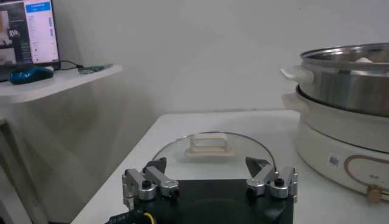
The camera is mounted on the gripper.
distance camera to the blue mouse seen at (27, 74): 47.7 centimetres
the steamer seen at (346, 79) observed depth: 29.1 centimetres
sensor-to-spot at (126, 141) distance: 89.5 centimetres
